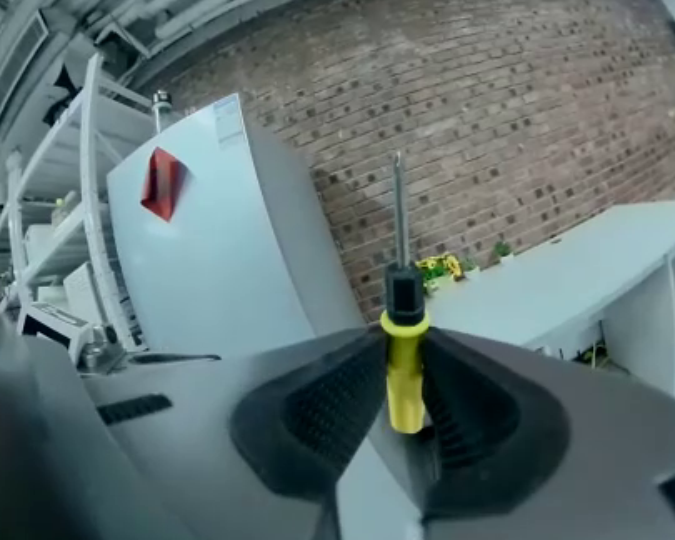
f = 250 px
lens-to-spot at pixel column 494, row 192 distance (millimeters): 926
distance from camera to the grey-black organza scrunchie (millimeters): Not visible.
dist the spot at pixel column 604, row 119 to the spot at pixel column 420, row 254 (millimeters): 1282
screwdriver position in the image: column 402, row 372
